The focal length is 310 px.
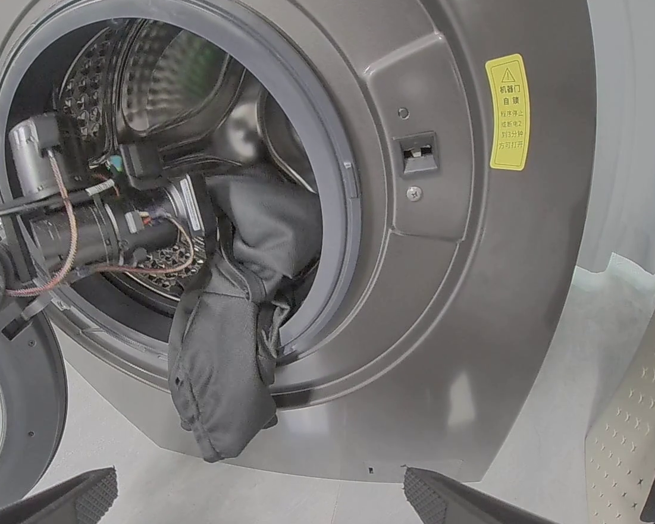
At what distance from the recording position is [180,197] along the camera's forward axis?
23.5cm

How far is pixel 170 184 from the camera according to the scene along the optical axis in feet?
0.765

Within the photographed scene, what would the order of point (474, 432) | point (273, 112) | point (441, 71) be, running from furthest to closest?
point (273, 112) > point (474, 432) > point (441, 71)

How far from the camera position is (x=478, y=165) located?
15.7 cm

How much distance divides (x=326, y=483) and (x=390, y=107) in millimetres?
492

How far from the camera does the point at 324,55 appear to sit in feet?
0.458

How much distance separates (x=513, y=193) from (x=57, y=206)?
0.953 feet

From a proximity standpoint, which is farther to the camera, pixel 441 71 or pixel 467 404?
pixel 467 404

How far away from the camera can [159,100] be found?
1.408 ft

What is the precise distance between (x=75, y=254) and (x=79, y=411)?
725 mm

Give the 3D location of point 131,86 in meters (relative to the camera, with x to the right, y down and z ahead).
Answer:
(-0.301, -0.307, 0.420)

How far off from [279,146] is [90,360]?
40.7 cm

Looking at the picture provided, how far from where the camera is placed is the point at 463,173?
16.2 centimetres

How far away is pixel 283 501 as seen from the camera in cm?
39.1

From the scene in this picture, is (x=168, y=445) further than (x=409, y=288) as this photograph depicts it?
Yes

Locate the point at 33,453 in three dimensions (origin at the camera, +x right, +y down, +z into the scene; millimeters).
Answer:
(-365, 236, 228)

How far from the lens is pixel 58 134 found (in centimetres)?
16.2

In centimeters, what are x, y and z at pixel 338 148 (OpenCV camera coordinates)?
(0.7, -5.8, 16.0)

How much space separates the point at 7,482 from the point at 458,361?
1.791 ft

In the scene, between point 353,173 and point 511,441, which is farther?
point 511,441

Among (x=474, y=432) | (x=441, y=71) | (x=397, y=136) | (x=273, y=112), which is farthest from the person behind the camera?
(x=273, y=112)

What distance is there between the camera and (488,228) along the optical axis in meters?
0.173

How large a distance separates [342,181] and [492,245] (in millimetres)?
94
